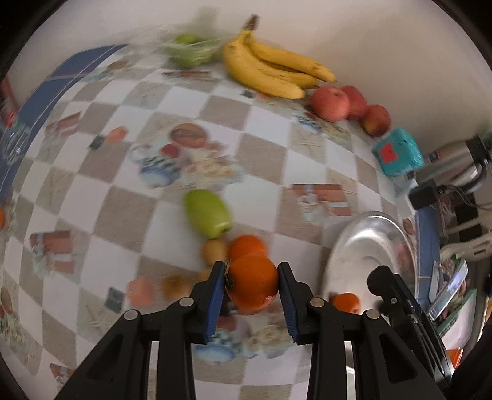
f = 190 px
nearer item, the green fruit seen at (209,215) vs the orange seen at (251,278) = orange
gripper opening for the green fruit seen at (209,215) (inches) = 1.4
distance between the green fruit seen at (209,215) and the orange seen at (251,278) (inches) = 3.2
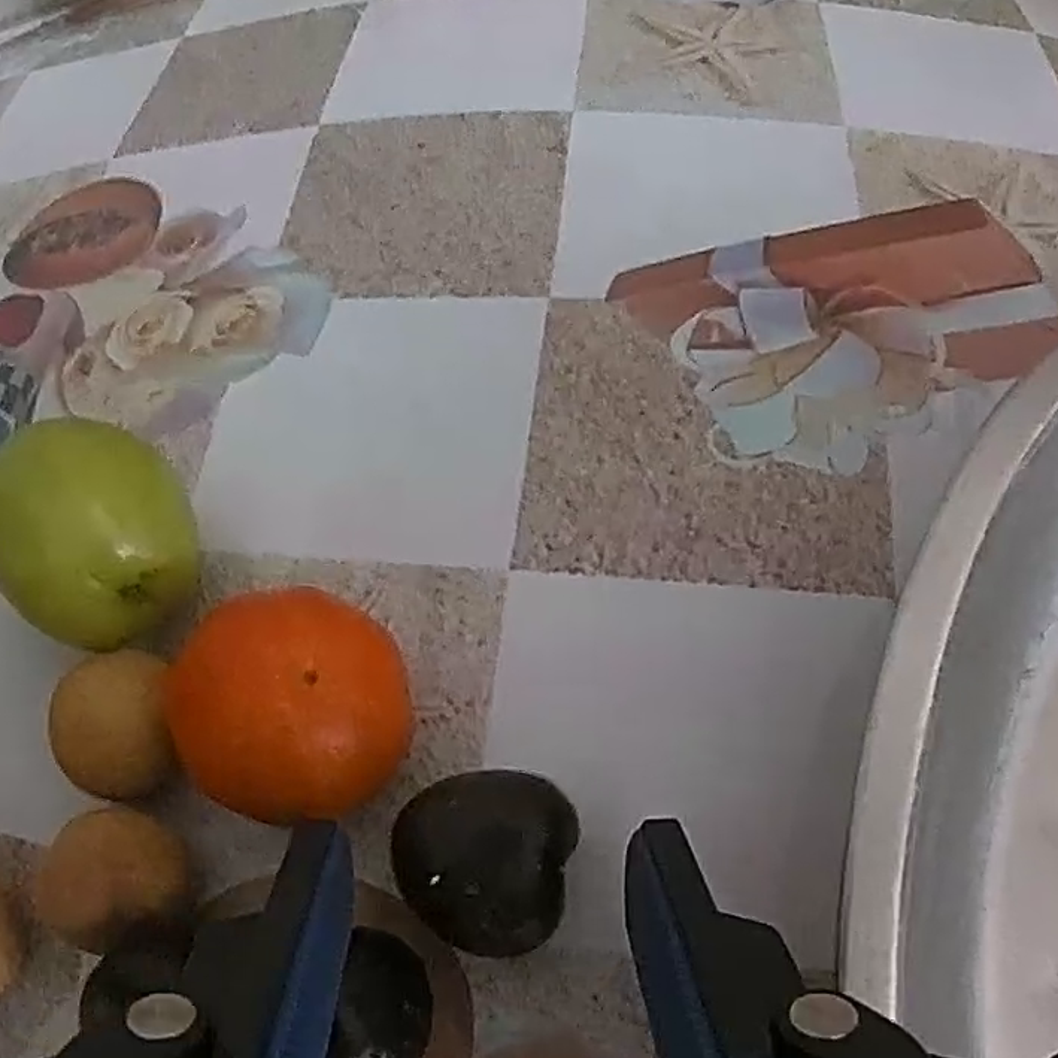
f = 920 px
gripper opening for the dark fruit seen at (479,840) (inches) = 1.0
